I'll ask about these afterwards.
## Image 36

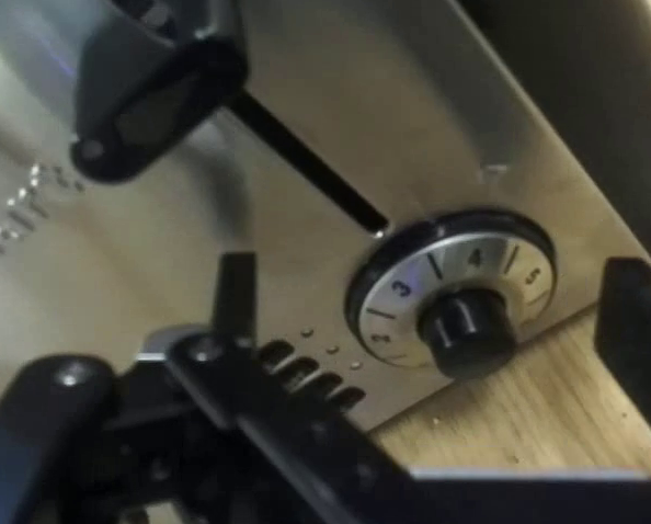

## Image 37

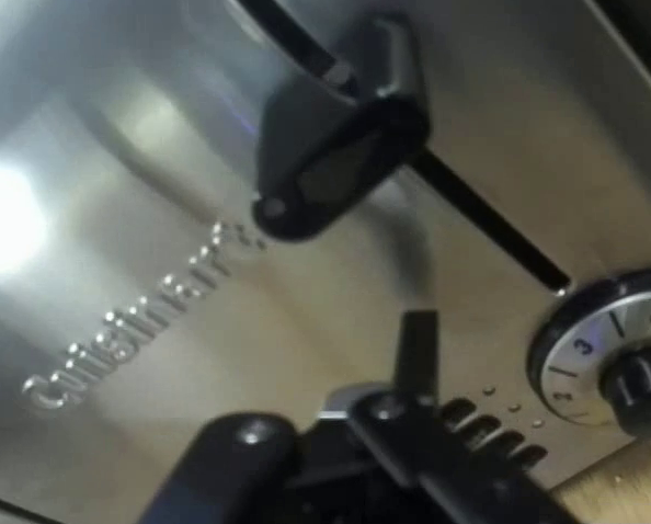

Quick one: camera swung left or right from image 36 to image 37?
left
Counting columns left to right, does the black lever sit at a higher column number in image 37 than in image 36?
yes
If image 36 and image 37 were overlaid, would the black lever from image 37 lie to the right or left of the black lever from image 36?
right
